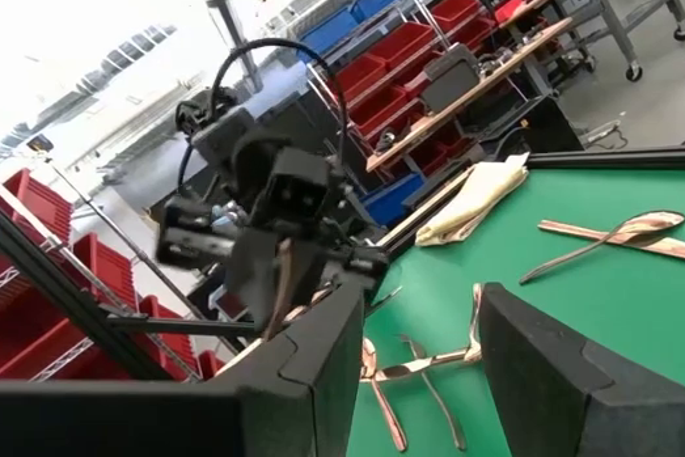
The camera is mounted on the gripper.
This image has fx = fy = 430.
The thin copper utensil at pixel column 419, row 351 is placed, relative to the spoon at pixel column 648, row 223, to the left in this shot.
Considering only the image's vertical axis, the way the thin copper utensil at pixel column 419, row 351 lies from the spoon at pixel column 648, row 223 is down.
